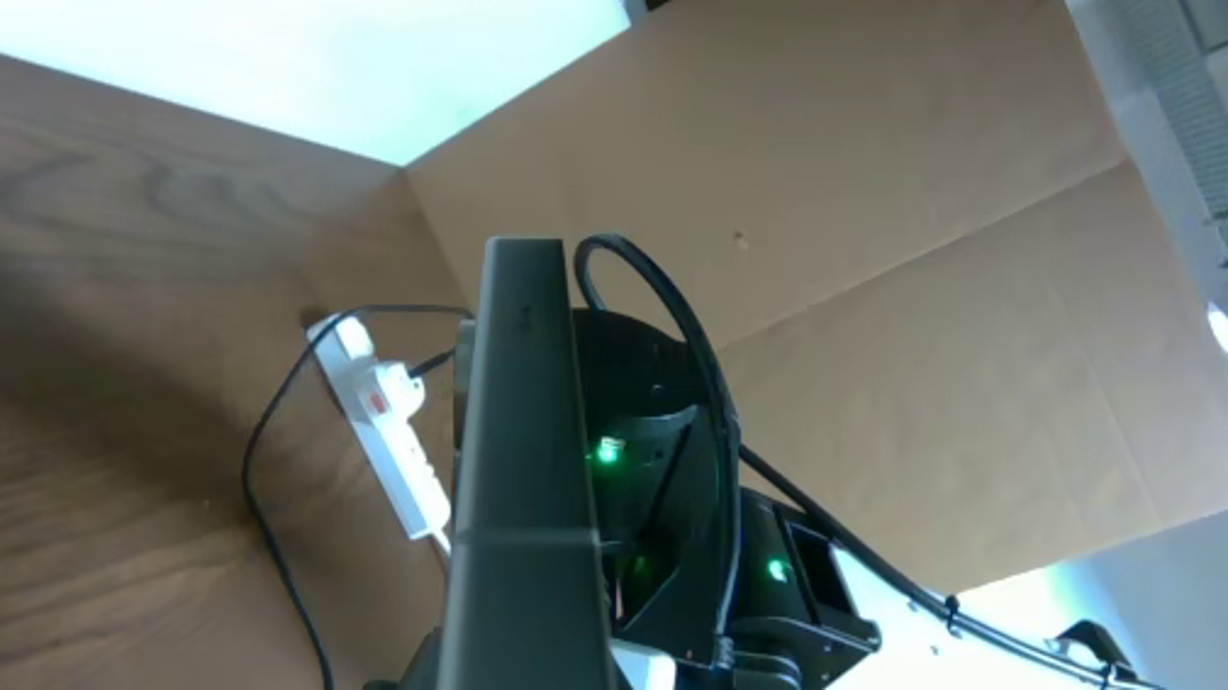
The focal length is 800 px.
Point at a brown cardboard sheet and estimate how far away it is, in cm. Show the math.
Position in the image: (997, 403)
Edges: (921, 257), (1059, 558)
Size in pixels = √((1059 - 921)² + (558 - 257)²) = 331 px
Physical size ≈ 39.2 cm
Depth = focal length × physical size / size in pixels = 800 × 39.2 / 331 = 94.7 cm
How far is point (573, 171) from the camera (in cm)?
99.9
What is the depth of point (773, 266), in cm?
95.3
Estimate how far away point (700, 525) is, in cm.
25.0
